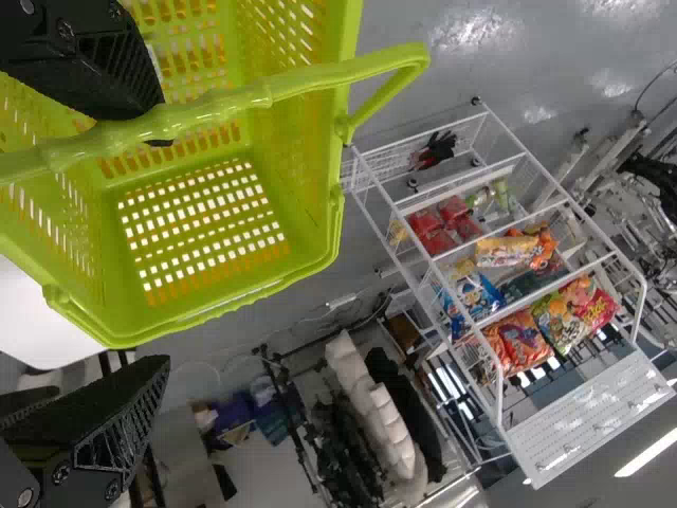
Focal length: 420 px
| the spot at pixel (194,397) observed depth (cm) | 360 |
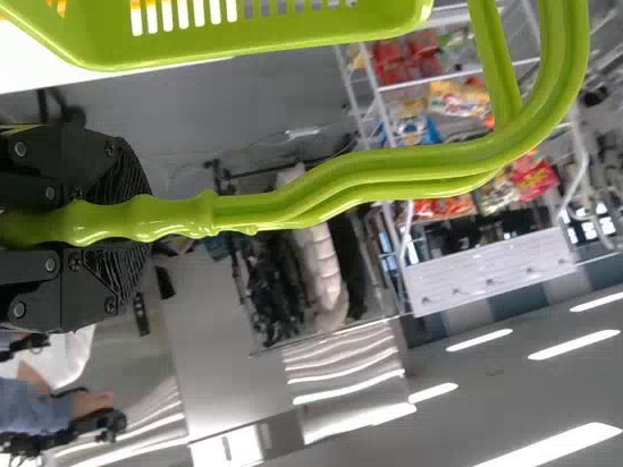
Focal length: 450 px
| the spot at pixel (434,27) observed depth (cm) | 177 |
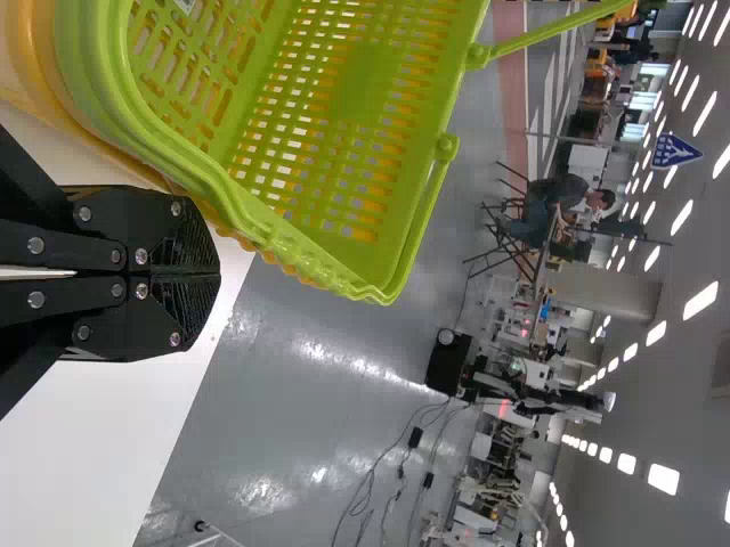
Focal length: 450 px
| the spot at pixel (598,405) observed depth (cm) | 384 |
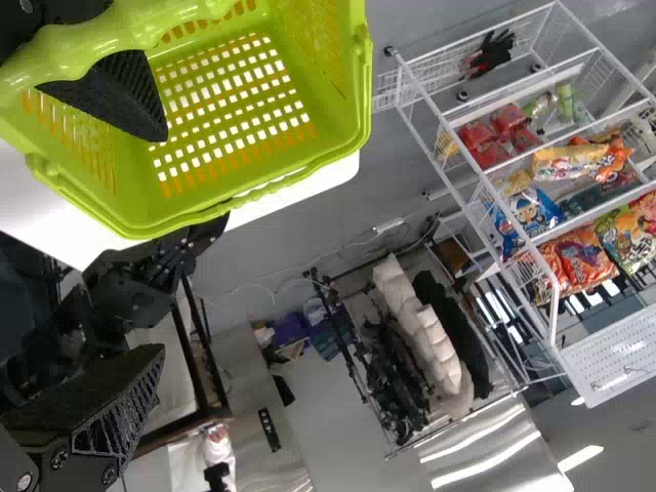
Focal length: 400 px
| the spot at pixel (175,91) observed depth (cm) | 42 |
